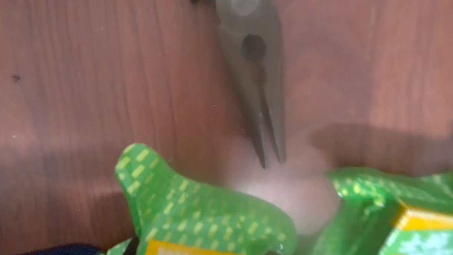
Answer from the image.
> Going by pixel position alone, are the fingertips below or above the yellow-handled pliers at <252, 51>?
below
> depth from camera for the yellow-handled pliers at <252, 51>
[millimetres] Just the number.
94
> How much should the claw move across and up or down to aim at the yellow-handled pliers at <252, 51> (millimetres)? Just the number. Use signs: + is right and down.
21, -59
